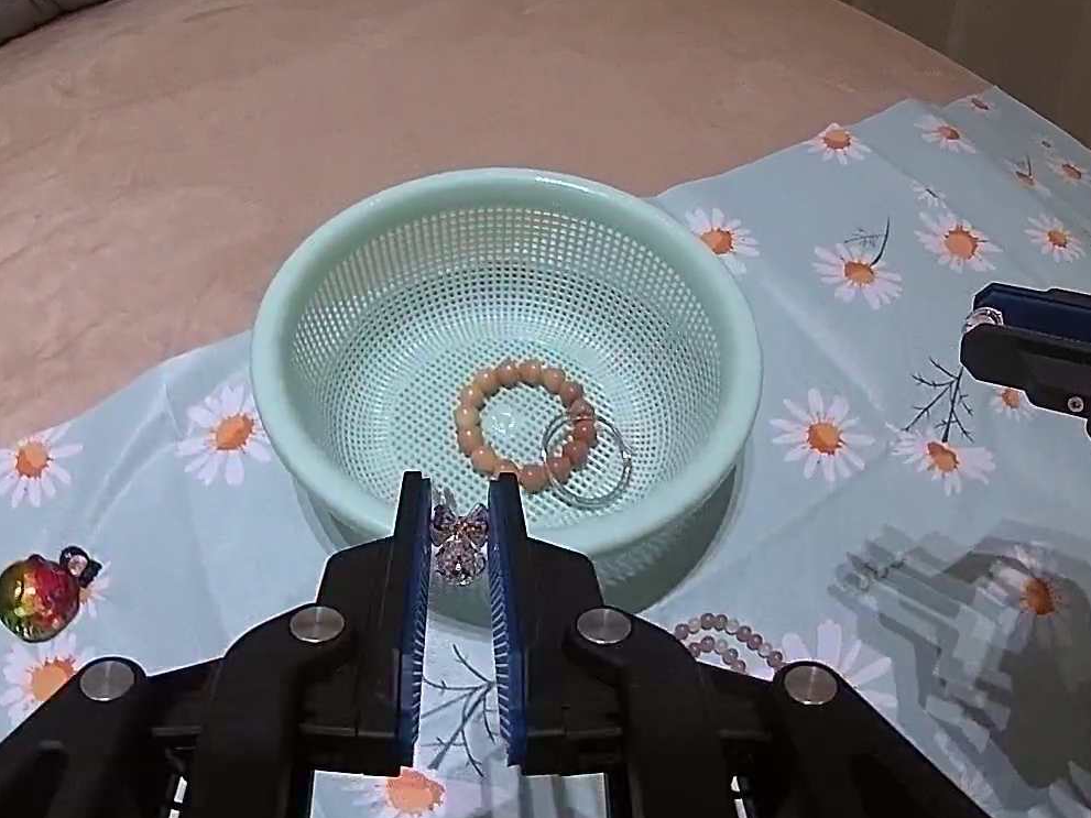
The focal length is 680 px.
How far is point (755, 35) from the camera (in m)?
0.63
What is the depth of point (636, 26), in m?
0.64
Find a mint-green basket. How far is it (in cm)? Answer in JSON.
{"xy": [440, 277], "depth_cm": 36.4}
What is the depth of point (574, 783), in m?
0.21
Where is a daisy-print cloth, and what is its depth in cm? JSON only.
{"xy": [929, 535], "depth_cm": 25.6}
